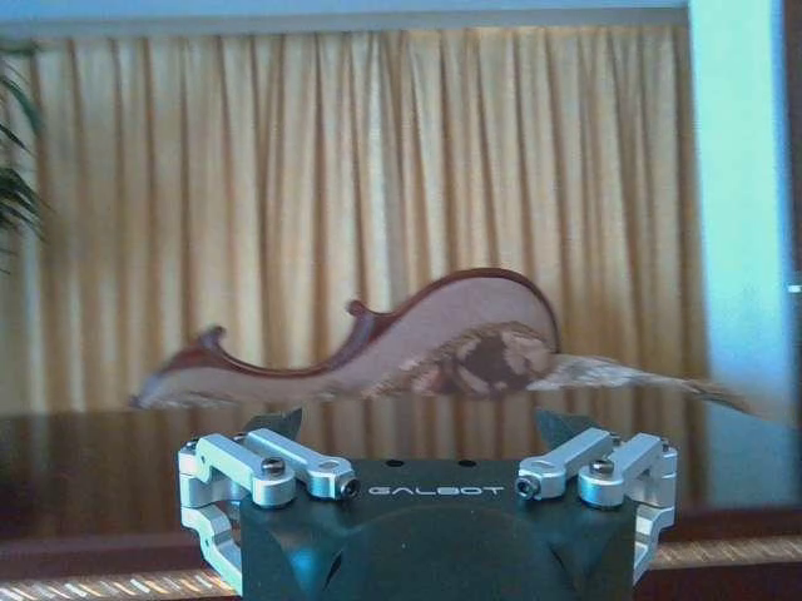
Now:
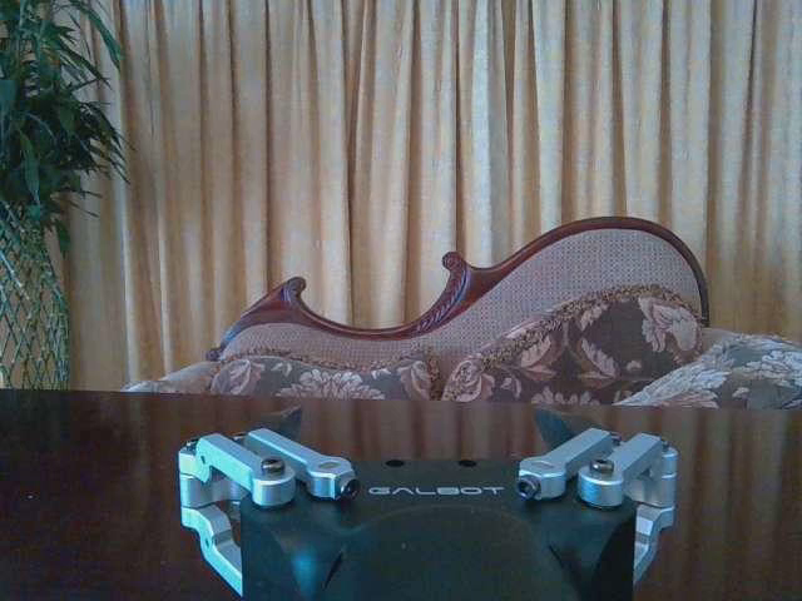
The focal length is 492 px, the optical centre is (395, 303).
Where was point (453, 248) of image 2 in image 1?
[356, 296]
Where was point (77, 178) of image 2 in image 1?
out of view
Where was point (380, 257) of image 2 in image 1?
[292, 305]
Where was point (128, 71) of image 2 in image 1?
[45, 137]
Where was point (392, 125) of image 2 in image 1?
[300, 190]
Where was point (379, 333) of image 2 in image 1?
[294, 373]
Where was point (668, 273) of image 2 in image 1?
[527, 312]
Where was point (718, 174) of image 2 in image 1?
[567, 232]
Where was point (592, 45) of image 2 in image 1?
[464, 128]
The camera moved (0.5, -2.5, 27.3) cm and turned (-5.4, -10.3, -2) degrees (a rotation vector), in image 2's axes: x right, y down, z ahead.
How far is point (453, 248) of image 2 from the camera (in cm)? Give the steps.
Same point in image 1: (356, 296)
Lens distortion: small
With the camera's turn undone = (356, 296) rotated by (5.4, 10.3, 2) degrees = (446, 249)
Shift in x = 446 - 453 = -7 px, too small to triangulate
Depth by eye ~ 213.2 cm
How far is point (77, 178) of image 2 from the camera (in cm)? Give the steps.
Same point in image 1: out of view, so can't triangulate
Depth by eye ~ 186.6 cm
